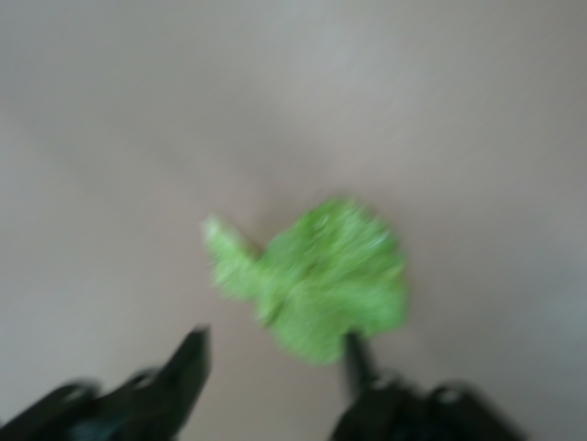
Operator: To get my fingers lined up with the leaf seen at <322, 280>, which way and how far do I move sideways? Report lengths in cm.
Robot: 3.0 centimetres to the right.
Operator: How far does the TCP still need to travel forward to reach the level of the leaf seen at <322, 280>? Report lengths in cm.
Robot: Roughly 10.8 centimetres.
